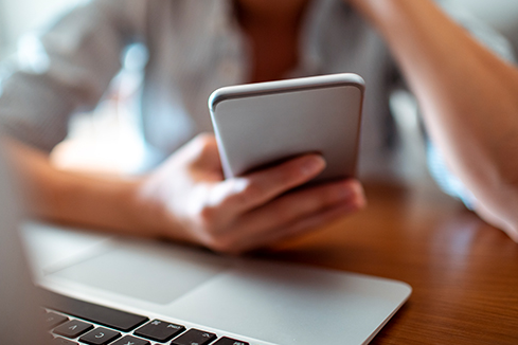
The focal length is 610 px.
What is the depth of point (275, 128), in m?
0.306
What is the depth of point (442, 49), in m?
0.431
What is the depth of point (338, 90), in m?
0.296
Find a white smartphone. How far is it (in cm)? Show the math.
Position in the image: (289, 123)
Edges: (213, 128), (360, 119)
Size in pixels = √((360 − 213)² + (128 − 119)²) = 147 px
True size ≈ 7.4 cm
Distance = focal length × true size ÷ size in pixels = 610 × 7.4 ÷ 147 = 30.7 cm
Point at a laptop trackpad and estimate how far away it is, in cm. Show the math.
Position in the image: (146, 271)
Edges: (47, 275), (229, 267)
Size in pixels = √((229 − 47)² + (275 − 267)²) = 182 px
True size ≈ 10.7 cm
Distance = focal length × true size ÷ size in pixels = 610 × 10.7 ÷ 182 = 35.9 cm
